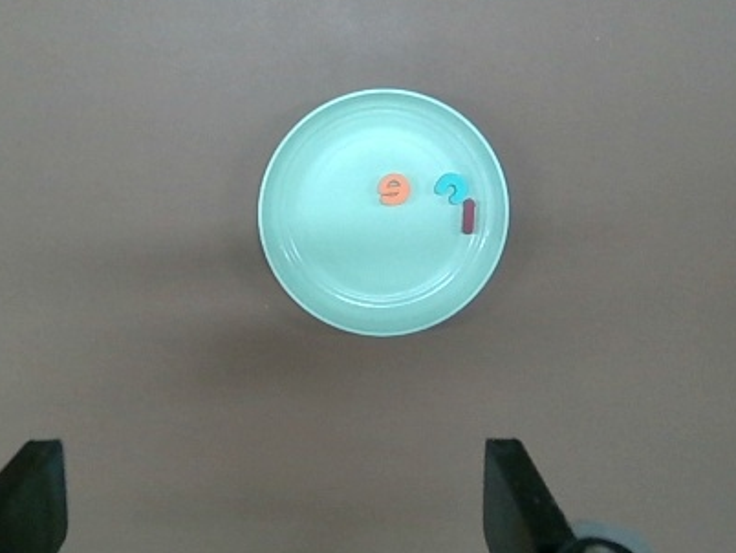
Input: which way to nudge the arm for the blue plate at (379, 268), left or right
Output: right
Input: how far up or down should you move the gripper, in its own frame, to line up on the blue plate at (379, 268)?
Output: 1.7 in down.
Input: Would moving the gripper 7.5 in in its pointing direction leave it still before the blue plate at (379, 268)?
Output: Yes.
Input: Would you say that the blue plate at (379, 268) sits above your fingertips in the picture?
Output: Yes.
